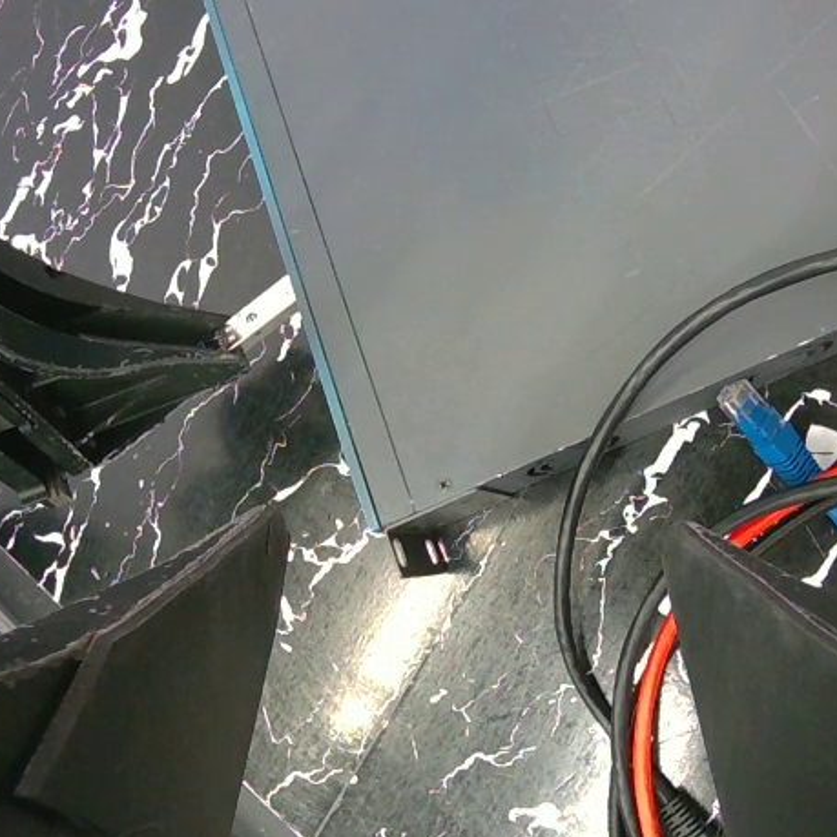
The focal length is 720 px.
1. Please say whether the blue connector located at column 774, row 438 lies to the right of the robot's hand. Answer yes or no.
yes
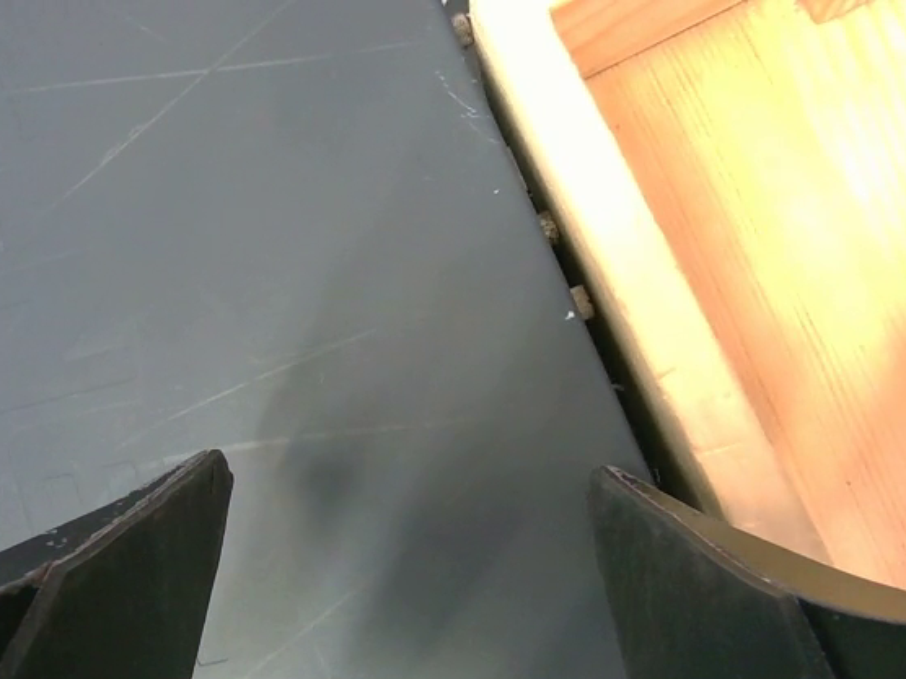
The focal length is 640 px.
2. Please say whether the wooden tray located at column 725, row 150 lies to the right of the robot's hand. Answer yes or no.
yes
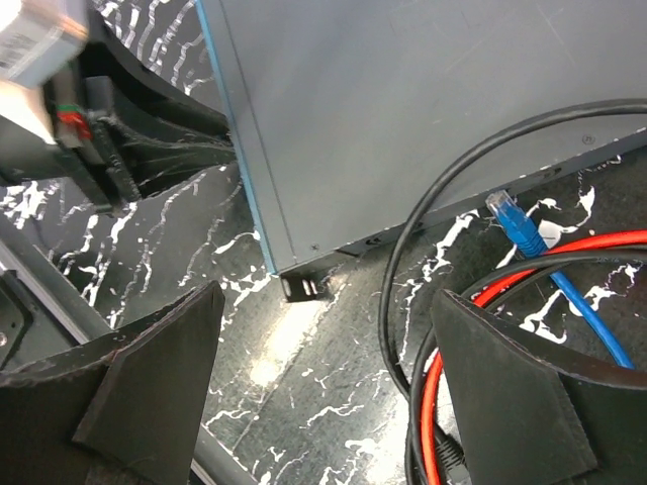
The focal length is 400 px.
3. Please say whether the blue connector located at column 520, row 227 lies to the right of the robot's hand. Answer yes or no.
yes
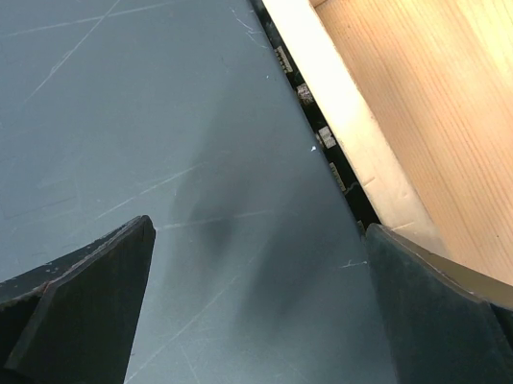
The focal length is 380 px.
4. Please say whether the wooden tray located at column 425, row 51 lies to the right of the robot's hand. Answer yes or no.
yes
